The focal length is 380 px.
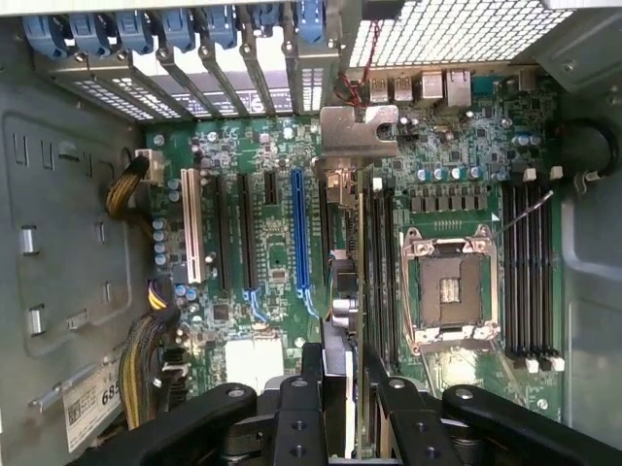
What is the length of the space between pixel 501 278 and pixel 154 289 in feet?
0.870

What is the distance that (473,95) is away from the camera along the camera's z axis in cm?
29.2

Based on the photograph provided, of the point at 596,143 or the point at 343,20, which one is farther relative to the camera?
the point at 596,143

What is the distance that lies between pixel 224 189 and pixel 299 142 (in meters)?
0.069

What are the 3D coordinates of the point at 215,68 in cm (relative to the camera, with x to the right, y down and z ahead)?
(-4.9, -8.7, 19.6)

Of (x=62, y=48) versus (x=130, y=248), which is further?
(x=130, y=248)

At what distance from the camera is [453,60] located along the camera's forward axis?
252mm

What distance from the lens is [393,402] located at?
96mm

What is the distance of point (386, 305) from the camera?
0.301 m

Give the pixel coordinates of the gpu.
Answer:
[360,244]

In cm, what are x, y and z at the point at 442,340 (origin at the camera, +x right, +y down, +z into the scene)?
(10.4, 8.1, 30.0)

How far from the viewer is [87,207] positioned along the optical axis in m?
0.228

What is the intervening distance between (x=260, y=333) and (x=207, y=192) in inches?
4.65

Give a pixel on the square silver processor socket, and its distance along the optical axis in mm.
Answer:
(448, 290), 302 mm

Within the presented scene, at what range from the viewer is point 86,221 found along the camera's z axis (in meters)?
0.226

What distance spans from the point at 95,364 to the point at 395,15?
0.809ft

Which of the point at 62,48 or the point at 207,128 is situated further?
the point at 207,128

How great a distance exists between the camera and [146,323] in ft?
0.747

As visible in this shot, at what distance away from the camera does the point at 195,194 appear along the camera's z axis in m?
0.289

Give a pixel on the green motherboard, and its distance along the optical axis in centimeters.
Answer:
(466, 195), 29.8 centimeters
